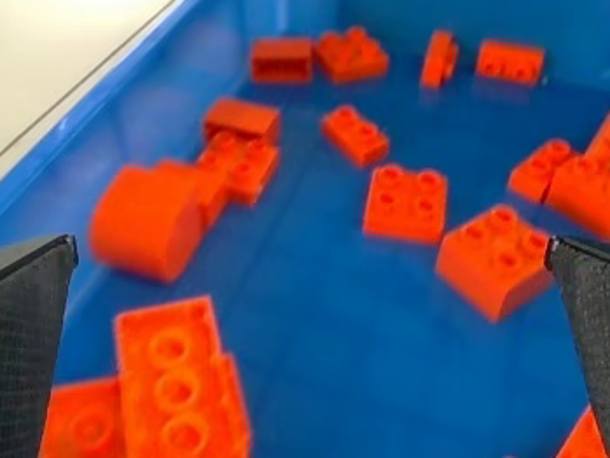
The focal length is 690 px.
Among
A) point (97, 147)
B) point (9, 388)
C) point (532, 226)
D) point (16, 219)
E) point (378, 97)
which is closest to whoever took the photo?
point (9, 388)

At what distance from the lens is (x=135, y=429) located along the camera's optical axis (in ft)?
0.604

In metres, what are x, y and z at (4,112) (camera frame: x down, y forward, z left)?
(-0.060, 0.339, 0.154)

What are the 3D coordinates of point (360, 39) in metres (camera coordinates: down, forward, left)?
(-0.099, 0.358, -0.029)

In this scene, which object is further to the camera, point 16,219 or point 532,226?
point 532,226

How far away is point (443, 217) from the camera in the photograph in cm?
26.5

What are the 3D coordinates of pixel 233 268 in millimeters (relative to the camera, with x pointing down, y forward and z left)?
(15, 257, 27)

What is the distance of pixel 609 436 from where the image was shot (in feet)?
0.300

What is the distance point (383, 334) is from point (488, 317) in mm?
37

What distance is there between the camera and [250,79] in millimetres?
349

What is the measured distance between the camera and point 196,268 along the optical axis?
0.840ft

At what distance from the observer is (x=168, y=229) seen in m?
0.233

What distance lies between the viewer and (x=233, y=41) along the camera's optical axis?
0.328 metres

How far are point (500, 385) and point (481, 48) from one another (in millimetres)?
190

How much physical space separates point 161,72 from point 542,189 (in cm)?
15.9

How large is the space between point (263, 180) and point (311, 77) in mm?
92

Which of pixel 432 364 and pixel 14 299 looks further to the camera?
pixel 432 364

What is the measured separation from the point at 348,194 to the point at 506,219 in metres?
0.065

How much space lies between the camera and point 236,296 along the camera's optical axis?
9.77 inches

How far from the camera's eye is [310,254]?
26.4cm

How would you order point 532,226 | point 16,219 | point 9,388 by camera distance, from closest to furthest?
1. point 9,388
2. point 16,219
3. point 532,226

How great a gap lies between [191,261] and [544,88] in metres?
0.201

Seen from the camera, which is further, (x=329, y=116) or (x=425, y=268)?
(x=329, y=116)
